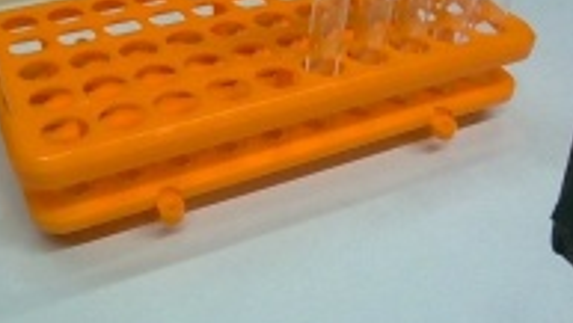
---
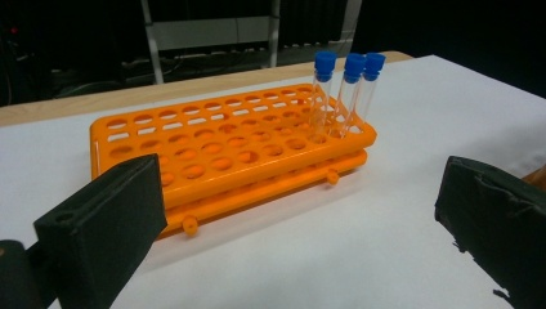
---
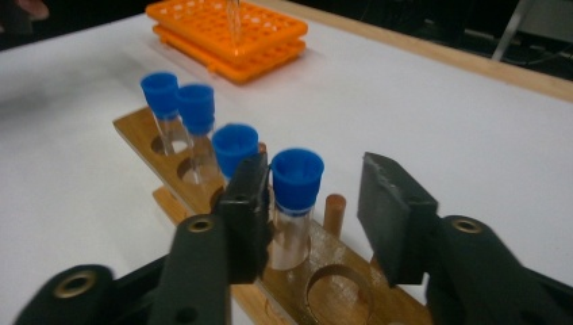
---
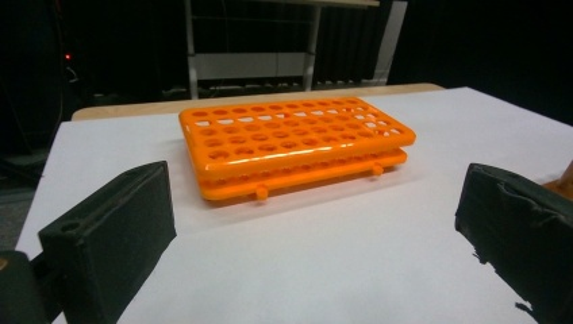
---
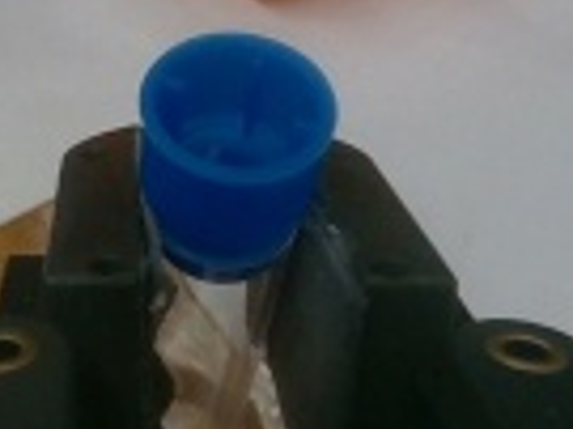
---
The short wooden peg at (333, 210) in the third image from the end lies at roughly 144 mm from the camera.
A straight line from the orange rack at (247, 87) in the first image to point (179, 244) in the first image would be 70 mm long.
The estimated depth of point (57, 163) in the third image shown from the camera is 282 mm.
